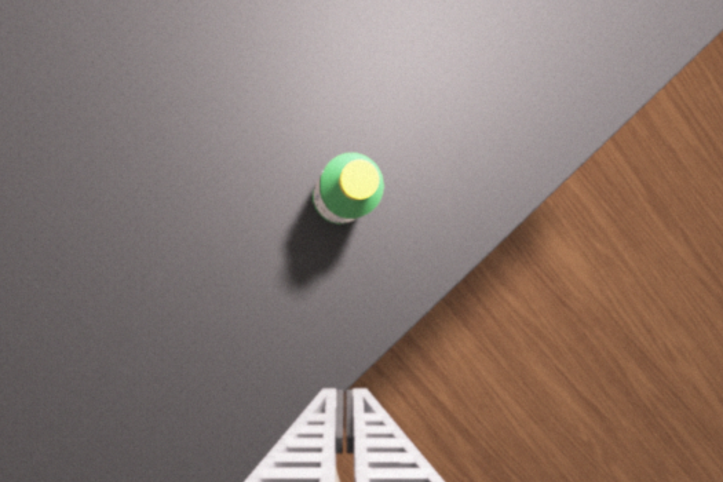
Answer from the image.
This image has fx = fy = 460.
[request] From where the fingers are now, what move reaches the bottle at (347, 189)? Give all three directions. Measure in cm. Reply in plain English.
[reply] For the jaws to reach the bottle at (347, 189), they need to travel 0.2 centimeters to the right, 0.2 centimeters up and 25.8 centimeters forward.
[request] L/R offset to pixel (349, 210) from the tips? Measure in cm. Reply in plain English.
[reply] The TCP must translate sideways to align with pixel (349, 210), by 0.3 centimeters to the right.
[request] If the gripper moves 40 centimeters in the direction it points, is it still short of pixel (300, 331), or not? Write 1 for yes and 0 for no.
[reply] 0
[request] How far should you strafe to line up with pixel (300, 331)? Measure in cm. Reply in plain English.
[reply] I need to move sideways to line up with pixel (300, 331), and the move is 4.8 centimeters to the left.
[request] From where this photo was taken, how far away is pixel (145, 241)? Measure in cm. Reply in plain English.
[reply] The distance between the lens and pixel (145, 241) is 46.7 centimeters.
